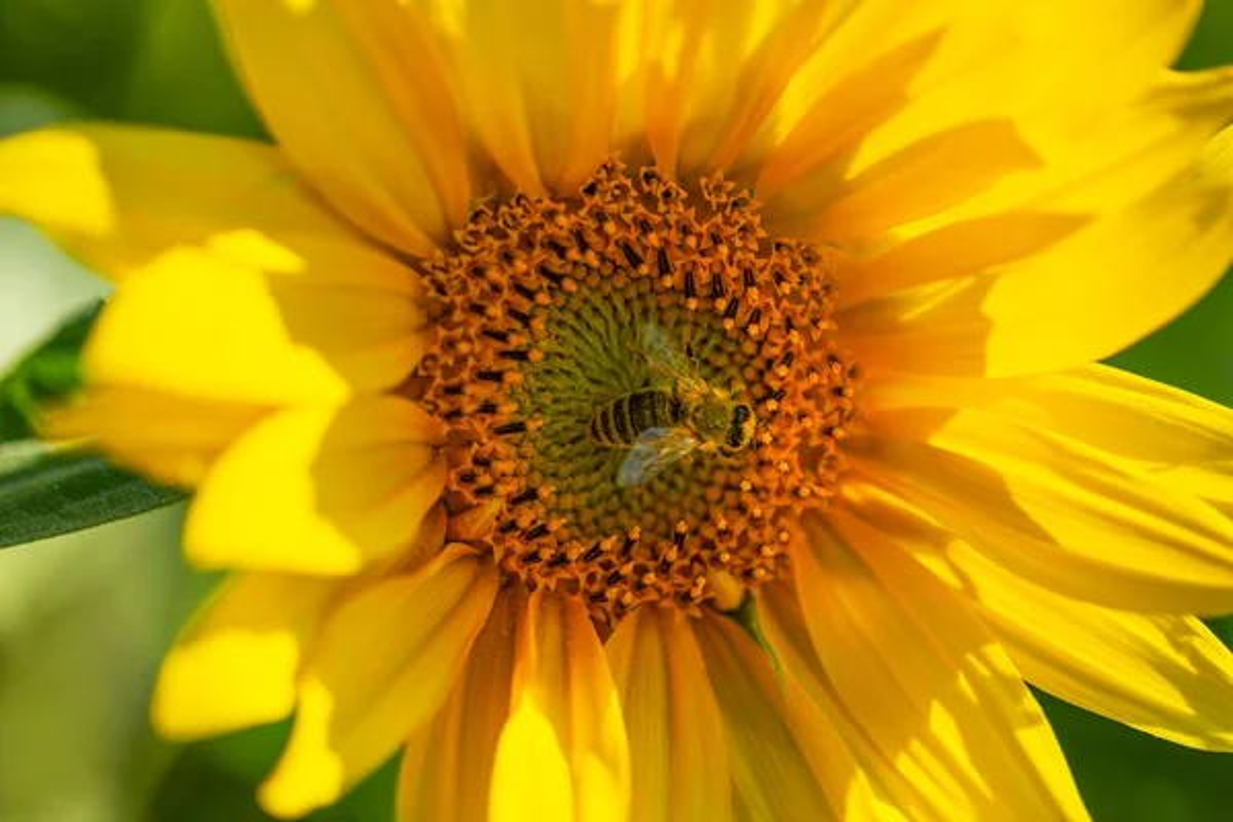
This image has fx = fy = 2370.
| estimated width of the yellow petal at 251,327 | 1.2 centimeters |
